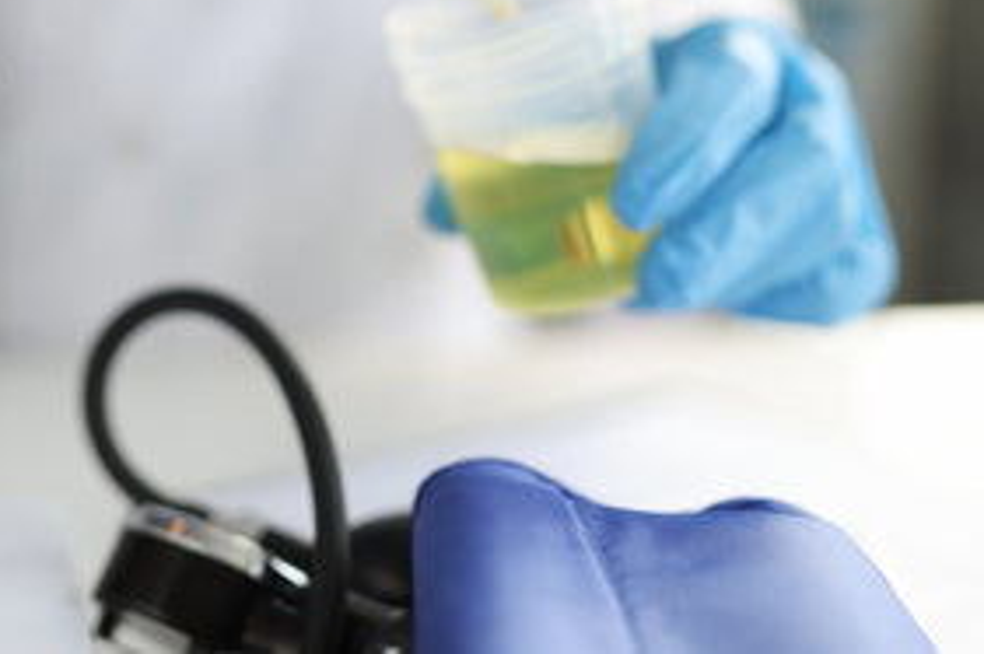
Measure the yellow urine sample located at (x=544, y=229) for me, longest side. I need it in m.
0.064
